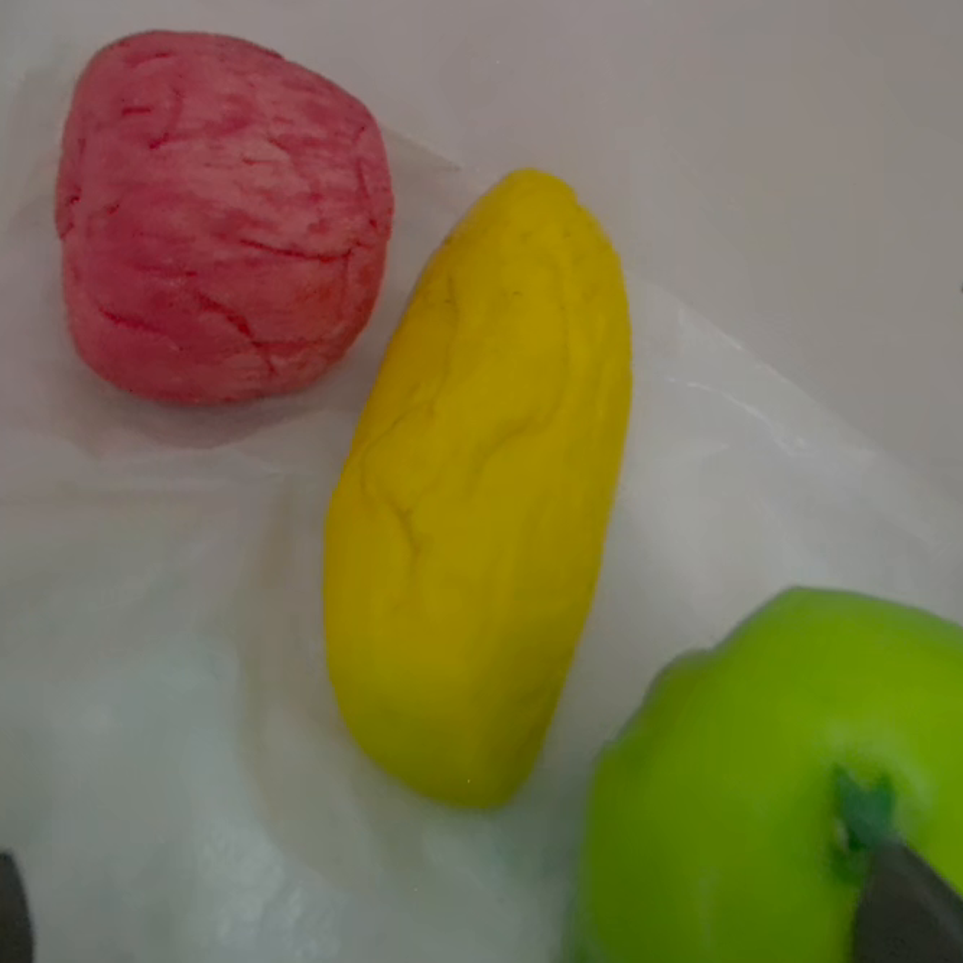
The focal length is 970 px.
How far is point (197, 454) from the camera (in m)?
0.202
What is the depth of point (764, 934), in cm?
10.4
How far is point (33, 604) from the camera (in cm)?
17.2
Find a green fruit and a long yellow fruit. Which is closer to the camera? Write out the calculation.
Green fruit: at (858, 724), depth ≈ 11.4 cm
Long yellow fruit: at (472, 495), depth ≈ 17.3 cm
Compare the depths: 11.4 < 17.3
Closer: green fruit
